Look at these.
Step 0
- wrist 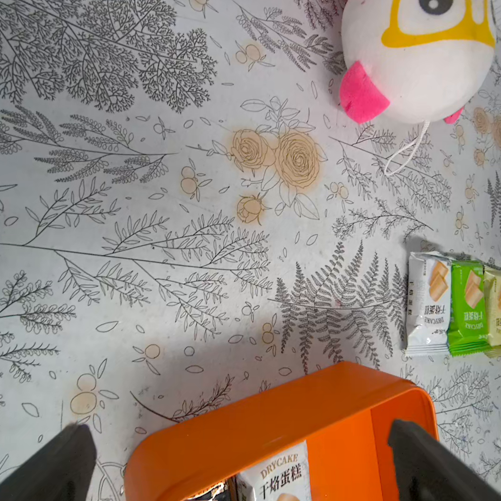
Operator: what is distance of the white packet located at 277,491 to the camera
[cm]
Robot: 18.1 centimeters
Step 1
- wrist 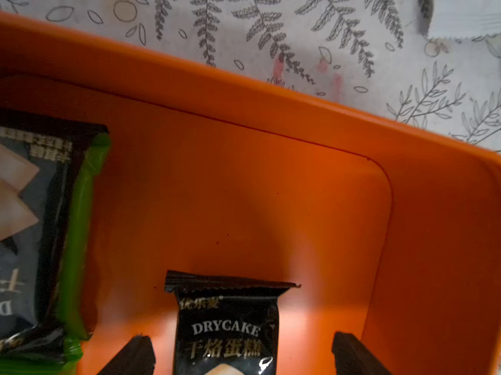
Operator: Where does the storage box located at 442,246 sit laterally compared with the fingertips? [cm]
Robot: 7.3 centimeters to the right
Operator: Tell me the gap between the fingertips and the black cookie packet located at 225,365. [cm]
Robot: 1.8 centimeters
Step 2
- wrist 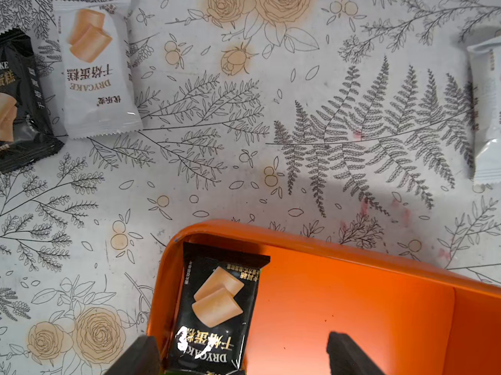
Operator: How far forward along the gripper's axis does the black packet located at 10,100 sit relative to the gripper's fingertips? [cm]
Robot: 12.4 centimeters
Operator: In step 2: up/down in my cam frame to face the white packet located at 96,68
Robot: Up
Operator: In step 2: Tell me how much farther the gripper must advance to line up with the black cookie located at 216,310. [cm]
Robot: 4.5 centimeters
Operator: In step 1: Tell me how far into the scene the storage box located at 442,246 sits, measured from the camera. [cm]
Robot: 9.3 centimeters
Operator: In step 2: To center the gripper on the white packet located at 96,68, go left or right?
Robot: Left
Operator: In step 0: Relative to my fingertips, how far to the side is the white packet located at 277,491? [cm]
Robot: 2.4 centimeters to the right
